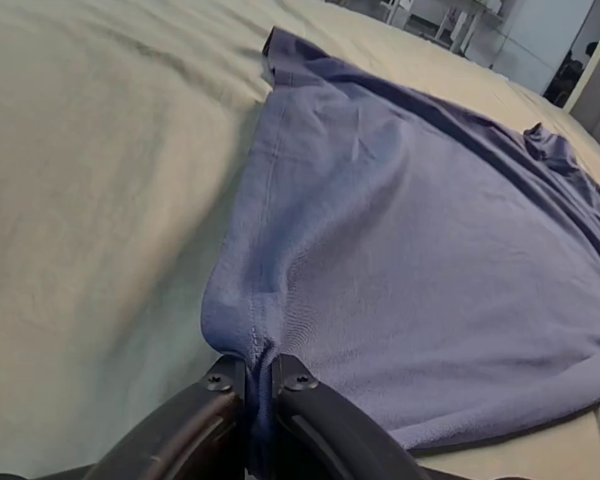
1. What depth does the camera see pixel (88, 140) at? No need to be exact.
0.20 m.
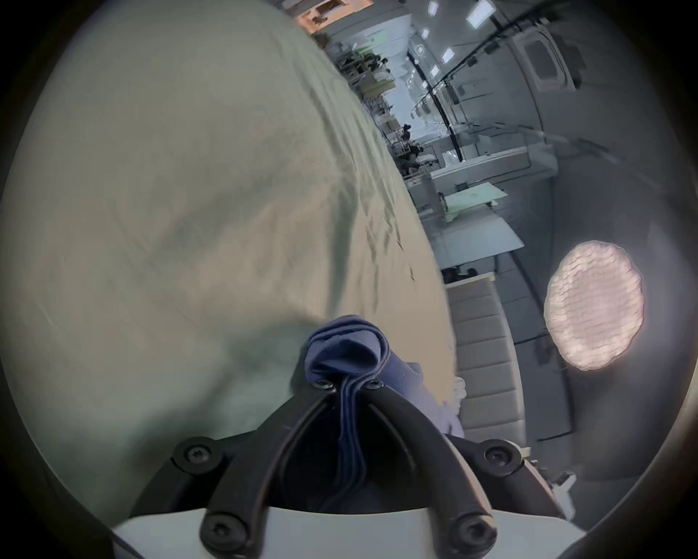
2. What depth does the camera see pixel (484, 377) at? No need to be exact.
0.84 m.
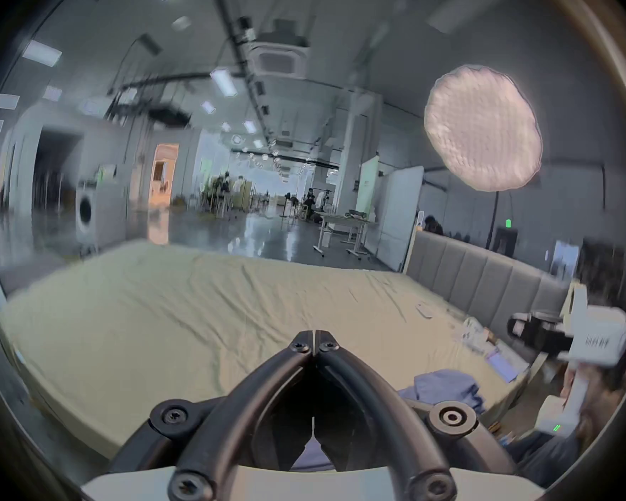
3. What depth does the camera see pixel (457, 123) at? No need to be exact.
0.95 m.
